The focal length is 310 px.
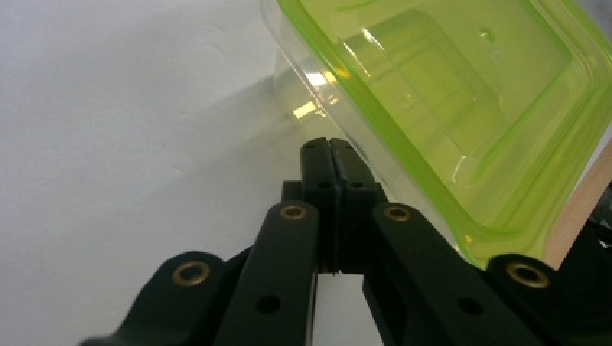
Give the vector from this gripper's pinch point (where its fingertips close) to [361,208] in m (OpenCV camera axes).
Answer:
(0.009, 0.014, -0.028)

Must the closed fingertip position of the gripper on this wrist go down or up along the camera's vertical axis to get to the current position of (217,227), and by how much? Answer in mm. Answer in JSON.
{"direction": "down", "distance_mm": 23}

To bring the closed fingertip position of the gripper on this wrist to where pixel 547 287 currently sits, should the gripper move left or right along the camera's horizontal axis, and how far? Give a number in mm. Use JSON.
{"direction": "right", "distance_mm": 39}

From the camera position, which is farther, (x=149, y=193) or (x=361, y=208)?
(x=149, y=193)

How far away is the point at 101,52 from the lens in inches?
4.41

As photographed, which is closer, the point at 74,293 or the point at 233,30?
the point at 74,293

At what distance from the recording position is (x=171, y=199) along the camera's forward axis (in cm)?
10.4

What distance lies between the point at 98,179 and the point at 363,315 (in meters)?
0.101

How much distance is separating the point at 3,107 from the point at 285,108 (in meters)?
0.092

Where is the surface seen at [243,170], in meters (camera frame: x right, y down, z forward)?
(-0.023, -0.001, 0.117)

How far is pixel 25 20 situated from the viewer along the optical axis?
10.6cm

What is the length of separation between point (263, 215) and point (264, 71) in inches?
2.49

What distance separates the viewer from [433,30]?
184mm

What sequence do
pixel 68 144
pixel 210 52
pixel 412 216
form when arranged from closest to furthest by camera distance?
pixel 412 216, pixel 68 144, pixel 210 52

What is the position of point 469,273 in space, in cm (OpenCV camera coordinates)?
(3.0, 1.8, 5.6)

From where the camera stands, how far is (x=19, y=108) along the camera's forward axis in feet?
0.317

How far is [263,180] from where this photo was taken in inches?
4.66

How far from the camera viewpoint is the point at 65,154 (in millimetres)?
97

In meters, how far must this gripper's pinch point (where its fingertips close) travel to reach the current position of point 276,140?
0.026

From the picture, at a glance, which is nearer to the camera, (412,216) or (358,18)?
(412,216)

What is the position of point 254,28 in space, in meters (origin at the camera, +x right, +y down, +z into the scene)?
(-0.023, -0.066, 0.141)

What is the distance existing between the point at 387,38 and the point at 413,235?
134mm

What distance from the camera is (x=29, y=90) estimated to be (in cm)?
9.9

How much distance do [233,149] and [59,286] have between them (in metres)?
0.066

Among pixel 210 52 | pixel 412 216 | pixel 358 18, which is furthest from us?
pixel 358 18

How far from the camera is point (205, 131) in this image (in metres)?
0.116

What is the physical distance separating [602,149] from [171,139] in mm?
291
